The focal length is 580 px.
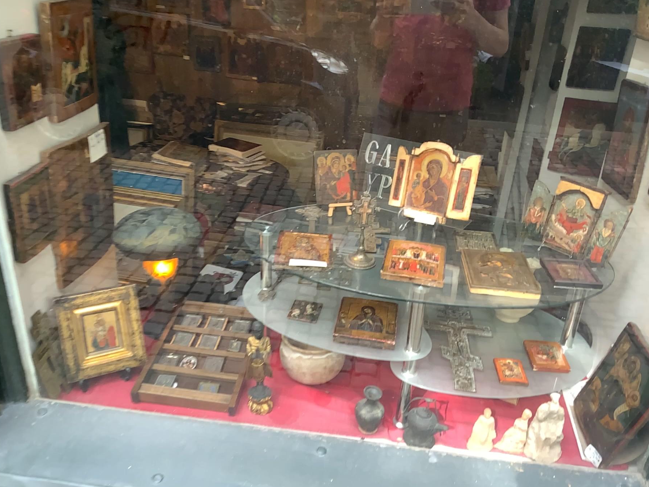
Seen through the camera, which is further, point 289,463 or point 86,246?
point 86,246

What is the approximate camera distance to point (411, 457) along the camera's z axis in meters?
1.30

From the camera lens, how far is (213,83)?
1024 mm

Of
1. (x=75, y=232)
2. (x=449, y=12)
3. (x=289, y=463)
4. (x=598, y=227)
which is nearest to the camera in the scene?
(x=449, y=12)

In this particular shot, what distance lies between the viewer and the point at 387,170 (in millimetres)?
1083

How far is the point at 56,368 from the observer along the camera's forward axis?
1433mm

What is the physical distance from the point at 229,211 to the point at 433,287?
18.0 inches

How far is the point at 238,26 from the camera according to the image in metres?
0.98

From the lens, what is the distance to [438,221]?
1.15 m

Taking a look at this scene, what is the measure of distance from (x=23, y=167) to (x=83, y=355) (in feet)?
1.62

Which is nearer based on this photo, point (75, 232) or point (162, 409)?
point (162, 409)

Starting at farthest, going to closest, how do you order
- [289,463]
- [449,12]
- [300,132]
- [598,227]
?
[598,227] → [289,463] → [300,132] → [449,12]

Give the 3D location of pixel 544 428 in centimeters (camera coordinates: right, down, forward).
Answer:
(51, 43, 136)

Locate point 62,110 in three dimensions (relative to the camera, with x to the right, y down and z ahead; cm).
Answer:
(-62, -31, 135)

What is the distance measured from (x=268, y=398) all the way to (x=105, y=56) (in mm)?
871

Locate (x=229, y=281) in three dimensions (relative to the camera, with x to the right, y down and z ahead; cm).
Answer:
(-32, 13, 197)

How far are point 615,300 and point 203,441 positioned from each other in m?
1.11

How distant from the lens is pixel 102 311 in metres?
1.48

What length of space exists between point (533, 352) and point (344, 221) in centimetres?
56

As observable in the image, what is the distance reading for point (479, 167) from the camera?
107 centimetres

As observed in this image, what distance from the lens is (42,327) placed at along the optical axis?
1398 mm

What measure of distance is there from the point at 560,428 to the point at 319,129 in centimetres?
91

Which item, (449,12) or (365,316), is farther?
(365,316)
